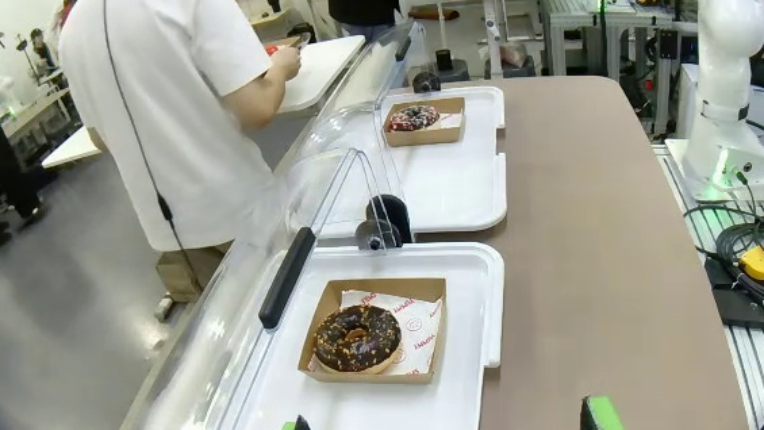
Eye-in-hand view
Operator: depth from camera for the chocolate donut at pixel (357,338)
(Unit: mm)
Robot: 510 mm, roughly.
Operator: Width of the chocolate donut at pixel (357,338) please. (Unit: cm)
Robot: Looks like 9.0 cm.
